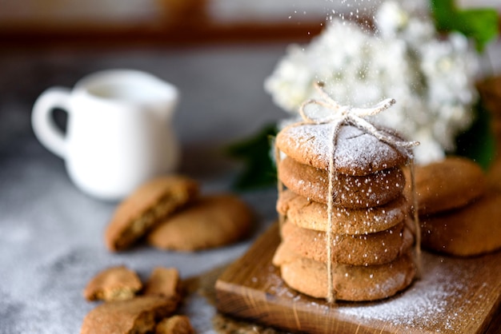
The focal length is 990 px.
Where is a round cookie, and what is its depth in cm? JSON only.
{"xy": [347, 278], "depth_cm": 48.2}
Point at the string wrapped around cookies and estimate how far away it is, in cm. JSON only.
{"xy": [344, 184], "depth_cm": 46.8}
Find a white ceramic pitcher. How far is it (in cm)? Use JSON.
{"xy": [111, 130], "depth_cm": 60.0}
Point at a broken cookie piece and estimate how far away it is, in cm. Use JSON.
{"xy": [113, 284], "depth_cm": 51.9}
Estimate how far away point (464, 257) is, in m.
0.510
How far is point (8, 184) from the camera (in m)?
0.651
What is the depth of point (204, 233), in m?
0.568
